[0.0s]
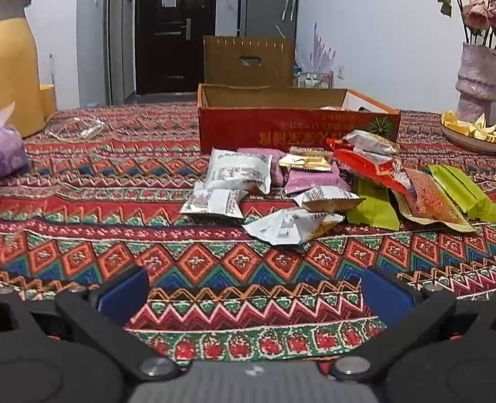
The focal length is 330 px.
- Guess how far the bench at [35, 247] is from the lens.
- about 27.0 centimetres
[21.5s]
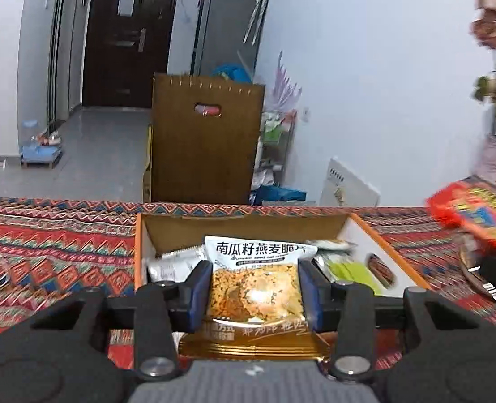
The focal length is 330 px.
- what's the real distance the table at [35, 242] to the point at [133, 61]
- about 435.1 centimetres
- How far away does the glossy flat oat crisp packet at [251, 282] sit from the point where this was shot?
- about 13.5 centimetres
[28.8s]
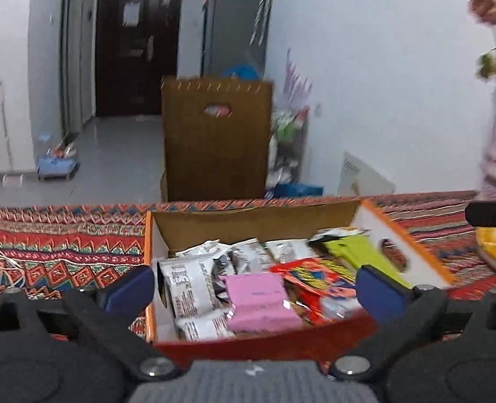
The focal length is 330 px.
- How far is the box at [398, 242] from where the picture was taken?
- about 42.6 centimetres
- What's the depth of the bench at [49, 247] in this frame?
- about 44.4 centimetres
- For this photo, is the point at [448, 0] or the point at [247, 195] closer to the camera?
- the point at [448, 0]
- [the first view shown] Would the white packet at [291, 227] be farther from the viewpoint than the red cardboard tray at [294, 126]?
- no
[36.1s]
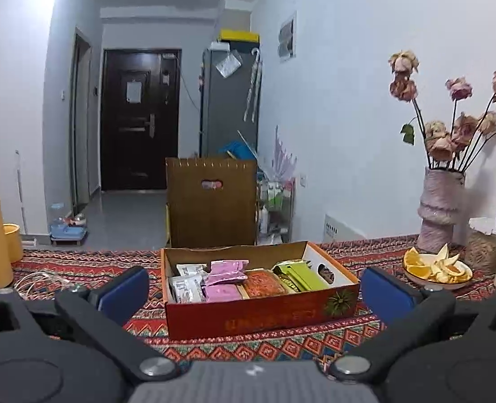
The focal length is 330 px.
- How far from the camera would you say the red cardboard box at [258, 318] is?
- about 50.7 centimetres
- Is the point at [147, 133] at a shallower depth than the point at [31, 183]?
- no
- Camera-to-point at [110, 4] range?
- about 377.8 centimetres
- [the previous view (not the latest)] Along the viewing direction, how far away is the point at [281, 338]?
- about 26.7 centimetres
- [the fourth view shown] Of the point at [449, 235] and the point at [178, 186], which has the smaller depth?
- the point at [449, 235]
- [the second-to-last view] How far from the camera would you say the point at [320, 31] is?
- about 175.8 centimetres
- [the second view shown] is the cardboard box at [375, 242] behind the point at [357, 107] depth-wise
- no
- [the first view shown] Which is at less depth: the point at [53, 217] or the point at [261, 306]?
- the point at [261, 306]
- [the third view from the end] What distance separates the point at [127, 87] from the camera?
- about 422.6 centimetres
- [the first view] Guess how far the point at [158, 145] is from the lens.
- about 52.4 centimetres
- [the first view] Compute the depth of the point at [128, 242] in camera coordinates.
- about 28.9 centimetres
